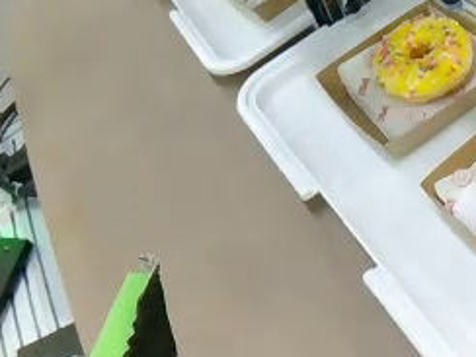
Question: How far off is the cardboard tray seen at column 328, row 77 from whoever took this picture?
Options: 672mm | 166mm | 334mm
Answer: 672mm

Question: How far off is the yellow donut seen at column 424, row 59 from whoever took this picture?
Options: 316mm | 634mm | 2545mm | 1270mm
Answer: 634mm

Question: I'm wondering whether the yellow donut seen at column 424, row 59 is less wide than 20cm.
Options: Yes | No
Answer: Yes

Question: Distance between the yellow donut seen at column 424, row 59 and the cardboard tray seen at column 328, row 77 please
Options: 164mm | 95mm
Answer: 95mm

